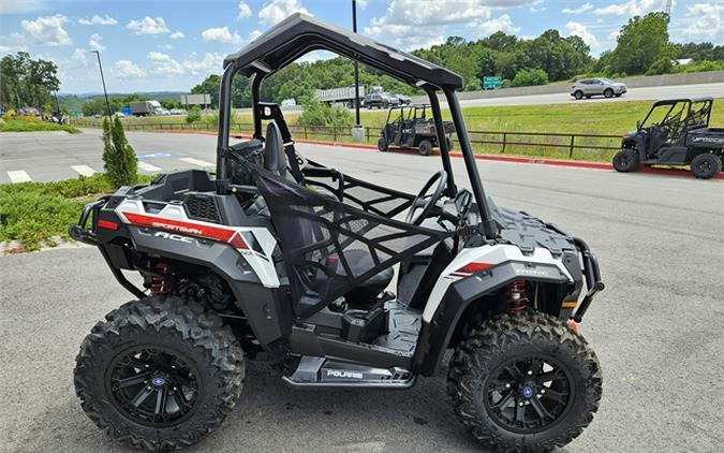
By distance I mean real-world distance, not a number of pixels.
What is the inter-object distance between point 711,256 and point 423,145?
13163 mm

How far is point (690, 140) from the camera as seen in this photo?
12.3m

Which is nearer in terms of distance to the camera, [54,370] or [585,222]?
[54,370]

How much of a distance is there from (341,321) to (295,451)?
0.75 m

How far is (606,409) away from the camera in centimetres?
307

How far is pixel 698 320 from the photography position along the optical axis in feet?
14.3

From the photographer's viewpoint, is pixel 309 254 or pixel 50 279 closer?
pixel 309 254

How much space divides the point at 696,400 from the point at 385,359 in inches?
83.9

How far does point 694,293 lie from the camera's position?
195 inches

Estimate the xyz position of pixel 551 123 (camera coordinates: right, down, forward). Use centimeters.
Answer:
(1073, -579, 2725)

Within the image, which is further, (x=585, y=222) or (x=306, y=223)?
(x=585, y=222)

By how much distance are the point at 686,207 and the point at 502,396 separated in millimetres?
8425

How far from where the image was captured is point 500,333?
8.30ft

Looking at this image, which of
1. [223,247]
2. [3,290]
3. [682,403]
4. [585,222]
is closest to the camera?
[223,247]

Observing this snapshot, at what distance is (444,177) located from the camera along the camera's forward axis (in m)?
3.05

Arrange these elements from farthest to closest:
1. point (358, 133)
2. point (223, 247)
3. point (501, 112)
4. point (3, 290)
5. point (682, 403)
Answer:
point (501, 112) → point (358, 133) → point (3, 290) → point (682, 403) → point (223, 247)

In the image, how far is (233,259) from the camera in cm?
252

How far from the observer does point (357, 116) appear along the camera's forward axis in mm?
24422

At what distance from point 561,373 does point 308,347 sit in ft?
4.53

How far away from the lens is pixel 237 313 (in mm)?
2895

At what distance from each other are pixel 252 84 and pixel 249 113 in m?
0.38

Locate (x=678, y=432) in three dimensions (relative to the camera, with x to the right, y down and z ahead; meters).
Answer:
(1.87, 1.21, 2.85)

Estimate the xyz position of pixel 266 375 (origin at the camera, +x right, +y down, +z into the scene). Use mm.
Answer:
(-672, 1045, 3393)
